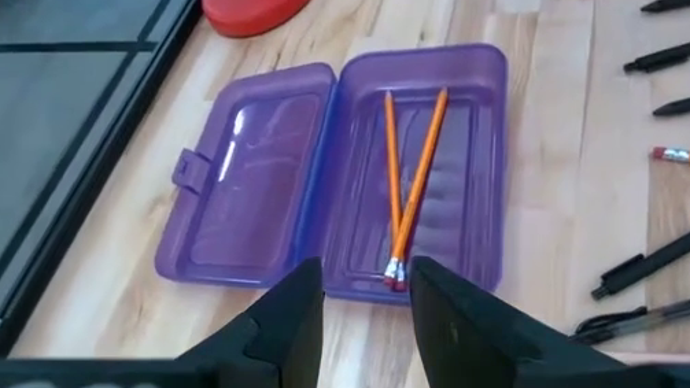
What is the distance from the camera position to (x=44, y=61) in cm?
235.6

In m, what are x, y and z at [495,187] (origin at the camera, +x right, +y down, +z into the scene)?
(0.112, -0.005, 0.333)

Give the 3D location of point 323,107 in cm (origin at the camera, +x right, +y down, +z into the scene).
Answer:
(-2.1, -8.0, 41.6)

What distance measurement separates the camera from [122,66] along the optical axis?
2.098m

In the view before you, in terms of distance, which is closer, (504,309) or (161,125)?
(504,309)

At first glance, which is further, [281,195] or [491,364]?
[281,195]

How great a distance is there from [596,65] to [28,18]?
10.872 ft

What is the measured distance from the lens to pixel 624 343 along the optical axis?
268 mm

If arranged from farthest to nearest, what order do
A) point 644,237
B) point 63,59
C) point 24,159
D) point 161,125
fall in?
point 63,59
point 24,159
point 161,125
point 644,237

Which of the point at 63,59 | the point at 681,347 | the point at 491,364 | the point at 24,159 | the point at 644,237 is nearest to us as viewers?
the point at 491,364

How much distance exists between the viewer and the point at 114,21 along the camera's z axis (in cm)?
233.8

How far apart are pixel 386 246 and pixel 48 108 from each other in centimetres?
234.7

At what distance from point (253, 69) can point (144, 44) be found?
6.435 feet

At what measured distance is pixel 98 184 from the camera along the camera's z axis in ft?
1.513

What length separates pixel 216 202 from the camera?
410 millimetres

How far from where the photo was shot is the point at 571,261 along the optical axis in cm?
30.0

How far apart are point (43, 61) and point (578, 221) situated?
9.305 feet

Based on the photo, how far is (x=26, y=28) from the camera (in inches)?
102.77

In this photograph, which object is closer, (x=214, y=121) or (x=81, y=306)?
(x=81, y=306)

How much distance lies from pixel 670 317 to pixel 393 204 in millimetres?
188

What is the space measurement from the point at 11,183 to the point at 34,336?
1.942m

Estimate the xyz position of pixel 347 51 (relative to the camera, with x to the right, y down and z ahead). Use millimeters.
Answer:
(2, -147, 461)

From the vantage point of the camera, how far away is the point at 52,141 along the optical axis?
6.453 feet
